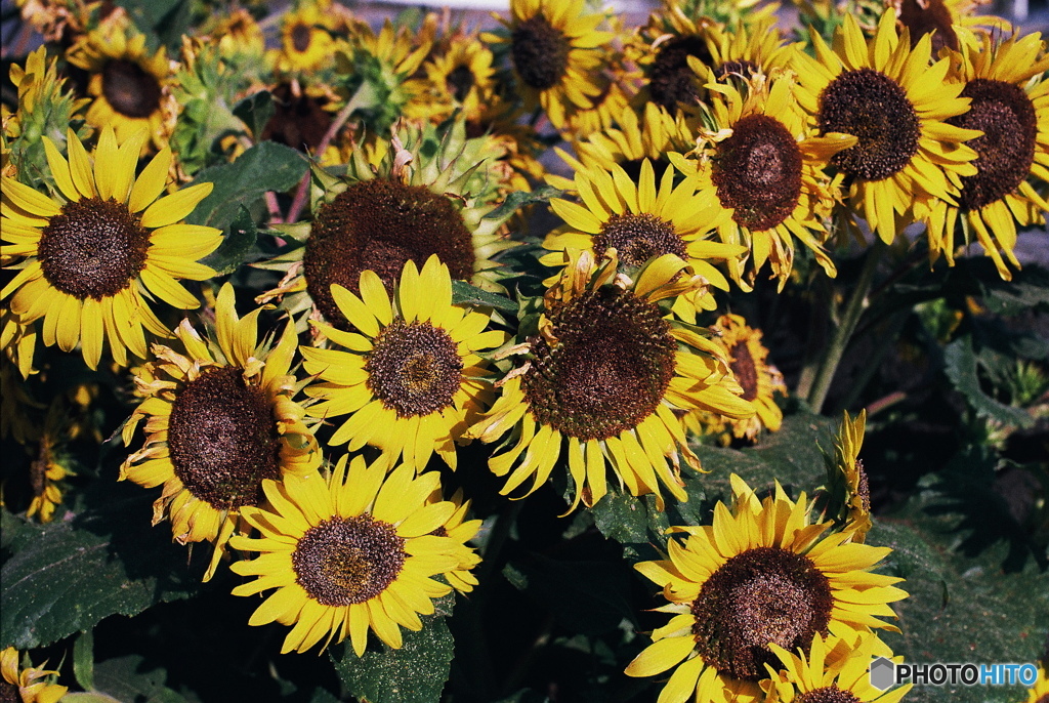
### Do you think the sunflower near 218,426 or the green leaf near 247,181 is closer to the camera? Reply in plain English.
The sunflower is closer.

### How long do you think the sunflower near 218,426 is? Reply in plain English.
0.164 m, roughly.

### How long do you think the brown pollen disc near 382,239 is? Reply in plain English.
Somewhere around 0.101 m.

